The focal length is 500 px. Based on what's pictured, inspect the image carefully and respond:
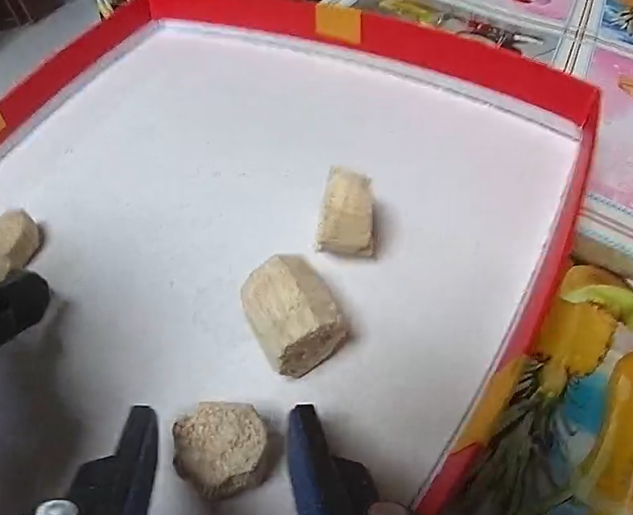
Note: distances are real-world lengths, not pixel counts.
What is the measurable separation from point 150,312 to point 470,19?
9.92 inches

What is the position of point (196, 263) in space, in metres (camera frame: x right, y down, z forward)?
(-0.042, 0.002, 0.170)

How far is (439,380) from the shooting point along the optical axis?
13.8 cm

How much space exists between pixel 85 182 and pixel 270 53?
117 millimetres

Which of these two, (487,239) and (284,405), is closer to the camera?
(284,405)

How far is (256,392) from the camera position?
5.51 inches

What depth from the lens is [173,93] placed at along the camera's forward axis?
0.778 ft

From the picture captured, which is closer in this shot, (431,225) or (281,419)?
(281,419)

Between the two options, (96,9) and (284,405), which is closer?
(284,405)

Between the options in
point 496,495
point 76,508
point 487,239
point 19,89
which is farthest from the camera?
point 19,89

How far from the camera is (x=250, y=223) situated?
178 mm

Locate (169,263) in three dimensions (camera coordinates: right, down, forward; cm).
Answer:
(-5.2, 0.2, 17.1)

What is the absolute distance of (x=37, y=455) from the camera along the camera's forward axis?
132 mm

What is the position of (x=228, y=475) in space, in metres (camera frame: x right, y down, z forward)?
(-0.020, 0.052, 0.109)

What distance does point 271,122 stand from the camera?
21.2 centimetres

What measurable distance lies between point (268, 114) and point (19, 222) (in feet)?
0.383

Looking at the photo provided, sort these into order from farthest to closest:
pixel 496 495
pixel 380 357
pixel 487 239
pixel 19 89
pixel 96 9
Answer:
1. pixel 96 9
2. pixel 19 89
3. pixel 487 239
4. pixel 380 357
5. pixel 496 495

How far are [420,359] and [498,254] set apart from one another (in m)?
0.048

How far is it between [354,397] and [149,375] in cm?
6.4

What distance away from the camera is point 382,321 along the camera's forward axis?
0.494 feet

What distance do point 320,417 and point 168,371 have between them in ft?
0.163

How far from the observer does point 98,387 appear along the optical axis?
145mm

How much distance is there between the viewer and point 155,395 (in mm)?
142
